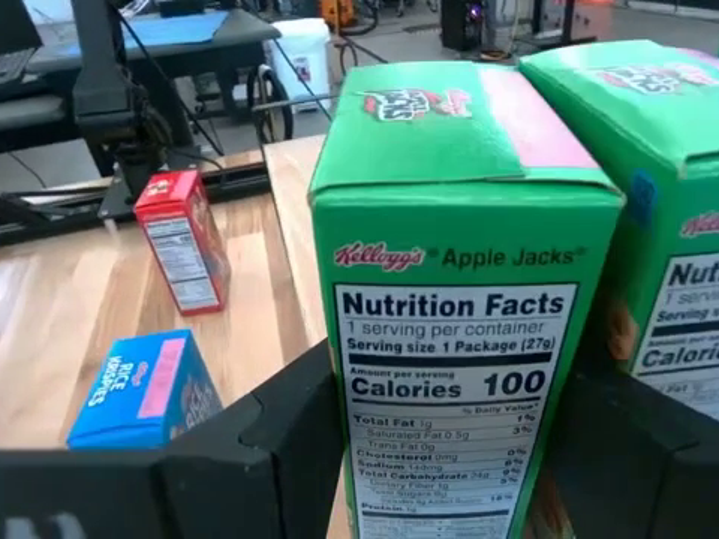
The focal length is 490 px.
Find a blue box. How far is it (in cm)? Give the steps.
Position in the image: (153, 396)
Endpoints: (86, 401), (210, 381)
Apparent size = sqrt((210 - 86)**2 + (401 - 381)**2) = 126 px
Physical size ~ 6.6 cm
Distance = focal length * physical size / apparent size = 490 * 6.6 / 126 = 25.7 cm
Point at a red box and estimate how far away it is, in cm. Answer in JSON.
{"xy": [173, 211], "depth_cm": 41.7}
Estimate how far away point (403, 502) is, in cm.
10.4
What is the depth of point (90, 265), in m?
0.572
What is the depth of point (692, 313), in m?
0.079
